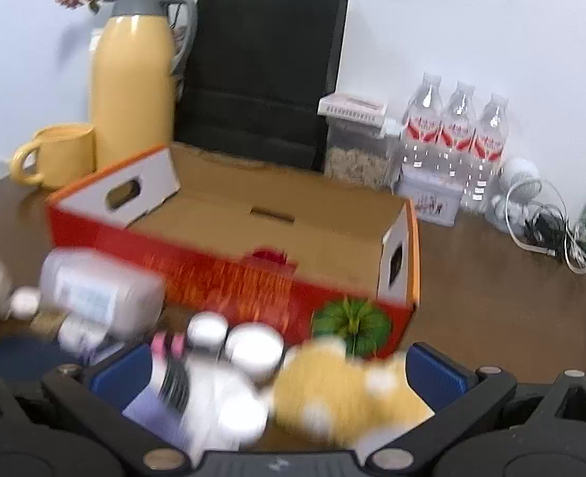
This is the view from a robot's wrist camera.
What's the range from the camera to the white bottle near [96, 289]? [centimetres]
approx. 24.5 cm
If I'm looking through this camera, how far away is the yellow mug near [57, 155]? [centimetres]
approx. 47.5 cm
At what distance from the camera does the yellow plush toy near [348, 394] appear? [centimetres]
approx. 20.8 cm
Do you think the yellow thermos jug near [133, 79] or the black paper bag near [264, 74] is closer to the camera?
the yellow thermos jug
Identify the one closer to the camera: the point at [54, 27] or the point at [264, 155].
the point at [264, 155]
How long would a straight line from the yellow mug near [57, 155] to the white bottle near [96, 289] be? [centimetres]
approx. 34.1 cm
how far apart the point at [116, 378] and the yellow plush toy near [348, 394]
[centimetres]
approx. 14.6 cm
From the camera, how far is the point at [116, 378]? [centimetres]
approx. 9.9 cm
